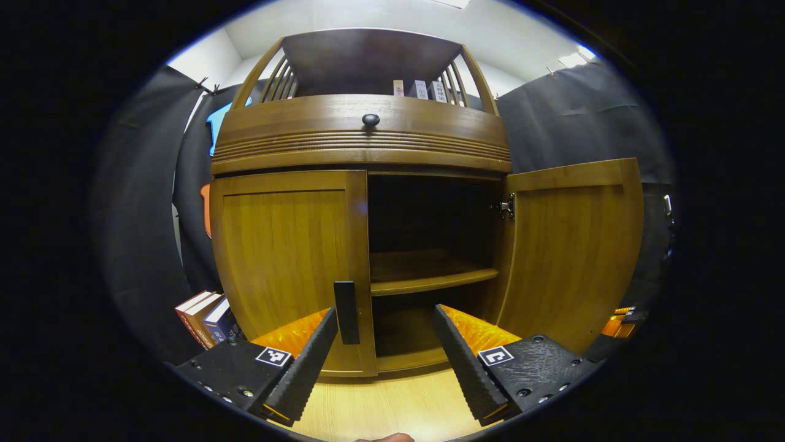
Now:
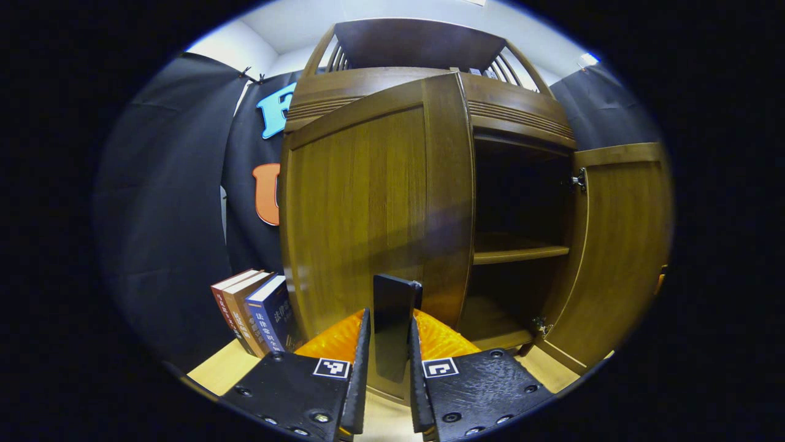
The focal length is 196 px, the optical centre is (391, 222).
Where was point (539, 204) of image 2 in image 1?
[469, 225]
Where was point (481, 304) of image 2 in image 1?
[421, 316]
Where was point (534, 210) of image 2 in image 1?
[464, 230]
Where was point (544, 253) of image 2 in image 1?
[466, 279]
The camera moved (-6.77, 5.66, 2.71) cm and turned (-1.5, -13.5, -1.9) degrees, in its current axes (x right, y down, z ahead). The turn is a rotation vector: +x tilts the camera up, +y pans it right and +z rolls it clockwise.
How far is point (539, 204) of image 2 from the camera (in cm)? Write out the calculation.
In image 1: (469, 225)
Lens distortion: too large to triangulate
Depth ≈ 39.2 cm
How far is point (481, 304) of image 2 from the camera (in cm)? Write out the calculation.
In image 1: (421, 316)
Lens distortion: too large to triangulate
Depth ≈ 55.7 cm
